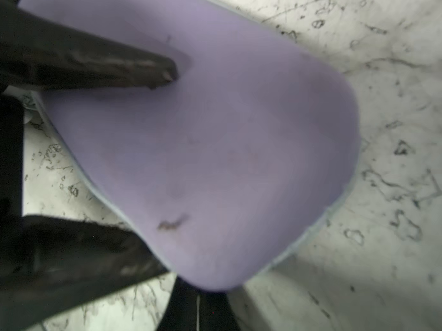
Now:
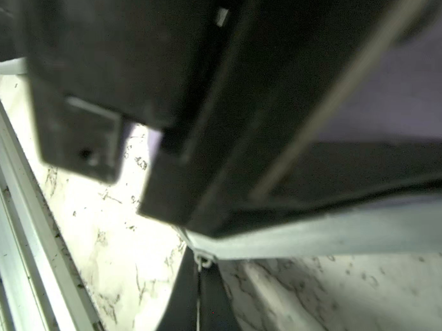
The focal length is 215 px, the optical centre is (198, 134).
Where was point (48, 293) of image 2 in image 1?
out of view
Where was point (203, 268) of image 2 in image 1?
moved
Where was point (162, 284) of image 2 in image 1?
[100, 303]
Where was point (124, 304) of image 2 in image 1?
[72, 329]
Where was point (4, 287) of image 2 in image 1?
out of view
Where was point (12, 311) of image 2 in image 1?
out of view
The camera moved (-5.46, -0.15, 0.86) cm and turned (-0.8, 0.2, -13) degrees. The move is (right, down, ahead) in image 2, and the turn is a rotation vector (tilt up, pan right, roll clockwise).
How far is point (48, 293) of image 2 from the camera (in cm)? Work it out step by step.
Match in image 1: out of view, so can't triangulate
Estimated depth ≈ 13.8 cm
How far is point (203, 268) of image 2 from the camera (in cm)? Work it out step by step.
Match in image 1: it moved, so can't triangulate
Estimated depth ≈ 7.7 cm
